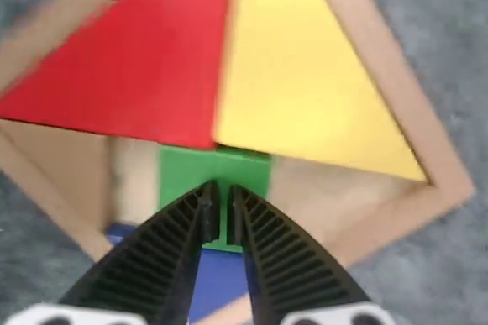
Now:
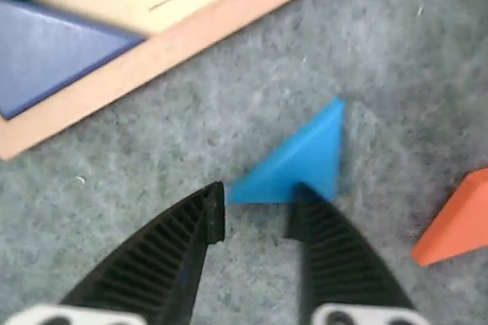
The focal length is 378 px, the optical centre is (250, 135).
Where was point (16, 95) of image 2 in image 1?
hidden
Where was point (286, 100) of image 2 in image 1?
hidden
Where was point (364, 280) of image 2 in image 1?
on the gripper
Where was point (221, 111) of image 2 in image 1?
hidden
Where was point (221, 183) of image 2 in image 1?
on the gripper
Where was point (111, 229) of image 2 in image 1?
out of view
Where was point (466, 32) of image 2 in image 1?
[485, 270]
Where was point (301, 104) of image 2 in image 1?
hidden
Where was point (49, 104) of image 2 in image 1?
hidden
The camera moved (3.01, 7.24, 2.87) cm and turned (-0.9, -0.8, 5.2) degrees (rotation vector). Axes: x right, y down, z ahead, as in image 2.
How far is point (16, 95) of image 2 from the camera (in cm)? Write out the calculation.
Match in image 1: hidden, so can't triangulate
Estimated depth ≈ 11.0 cm
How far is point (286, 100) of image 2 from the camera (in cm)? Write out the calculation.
Match in image 1: hidden, so can't triangulate
Estimated depth ≈ 12.2 cm
